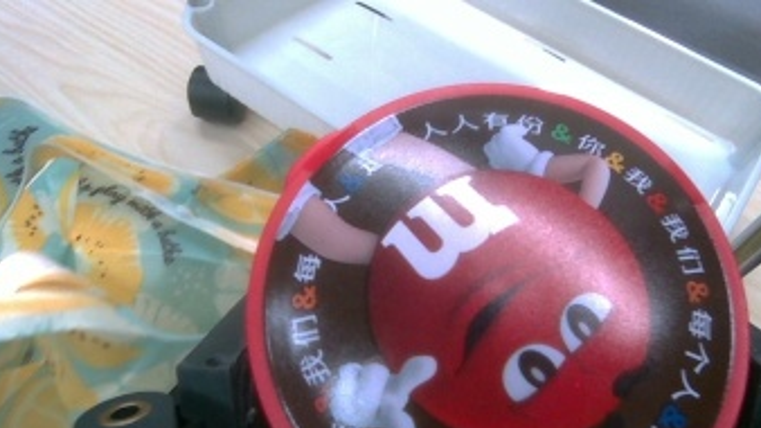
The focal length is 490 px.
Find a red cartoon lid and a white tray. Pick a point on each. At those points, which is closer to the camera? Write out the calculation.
Red cartoon lid: pixel (496, 311), depth ≈ 6.9 cm
White tray: pixel (314, 59), depth ≈ 32.9 cm
Depths: 6.9 < 32.9
Closer: red cartoon lid
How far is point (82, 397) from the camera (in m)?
0.140
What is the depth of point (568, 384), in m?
0.067
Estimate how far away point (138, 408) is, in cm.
6.6
